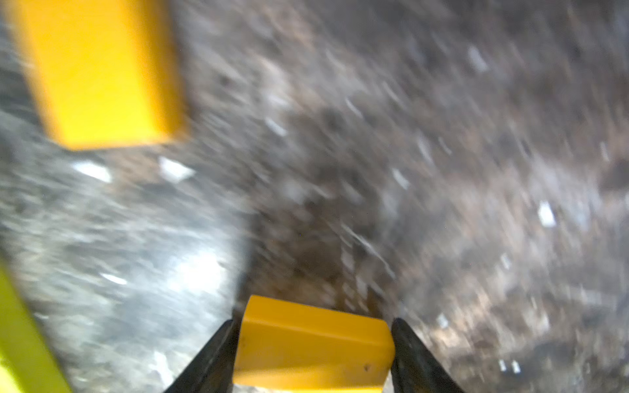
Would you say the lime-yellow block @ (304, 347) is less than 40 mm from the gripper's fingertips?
Yep

